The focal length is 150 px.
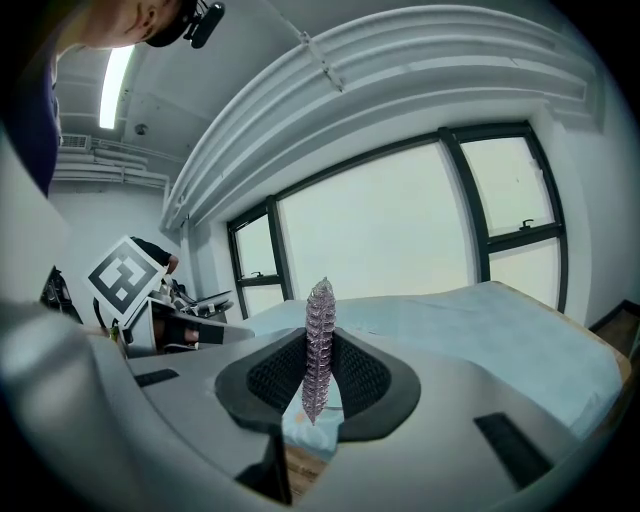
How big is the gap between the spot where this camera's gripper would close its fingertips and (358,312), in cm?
65.7

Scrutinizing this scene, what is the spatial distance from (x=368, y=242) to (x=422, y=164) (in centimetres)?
76.1

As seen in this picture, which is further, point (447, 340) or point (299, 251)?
point (299, 251)

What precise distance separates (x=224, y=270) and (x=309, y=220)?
143.4cm

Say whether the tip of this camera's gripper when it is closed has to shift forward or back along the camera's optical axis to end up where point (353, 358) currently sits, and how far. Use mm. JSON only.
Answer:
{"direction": "back", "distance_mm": 31}

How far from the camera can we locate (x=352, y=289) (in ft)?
4.22

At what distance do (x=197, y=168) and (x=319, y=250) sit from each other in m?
1.41

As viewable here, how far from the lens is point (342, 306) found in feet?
2.67

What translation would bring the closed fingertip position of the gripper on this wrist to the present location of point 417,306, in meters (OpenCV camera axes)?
(0.448, 0.178, 0.464)

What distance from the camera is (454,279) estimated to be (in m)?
0.87

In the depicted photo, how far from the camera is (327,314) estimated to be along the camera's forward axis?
0.321 feet

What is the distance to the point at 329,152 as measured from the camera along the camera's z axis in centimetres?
103.1

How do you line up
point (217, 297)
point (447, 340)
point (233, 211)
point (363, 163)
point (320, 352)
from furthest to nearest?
point (233, 211), point (217, 297), point (363, 163), point (447, 340), point (320, 352)

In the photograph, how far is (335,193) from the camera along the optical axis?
130.7 cm

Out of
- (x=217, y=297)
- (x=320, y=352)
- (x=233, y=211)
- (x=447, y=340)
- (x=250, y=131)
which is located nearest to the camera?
(x=320, y=352)

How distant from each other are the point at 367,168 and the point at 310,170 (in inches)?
19.79

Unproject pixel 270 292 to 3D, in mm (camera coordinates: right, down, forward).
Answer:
(-565, 469, 1757)

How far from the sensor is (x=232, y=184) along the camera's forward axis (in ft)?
4.98

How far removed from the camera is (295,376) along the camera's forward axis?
0.08 metres

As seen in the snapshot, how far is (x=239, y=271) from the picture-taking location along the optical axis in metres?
2.06

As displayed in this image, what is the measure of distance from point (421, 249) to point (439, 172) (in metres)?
0.61

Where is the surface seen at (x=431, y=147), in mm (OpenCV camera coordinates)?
(889, -828, 855)

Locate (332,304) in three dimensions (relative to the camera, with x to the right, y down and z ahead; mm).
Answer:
(11, 35, 100)

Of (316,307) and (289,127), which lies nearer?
(316,307)

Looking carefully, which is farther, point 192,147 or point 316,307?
point 192,147

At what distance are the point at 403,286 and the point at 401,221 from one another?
50.2 cm

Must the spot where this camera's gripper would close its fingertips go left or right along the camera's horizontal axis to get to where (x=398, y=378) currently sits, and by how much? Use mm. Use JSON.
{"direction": "right", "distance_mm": 40}
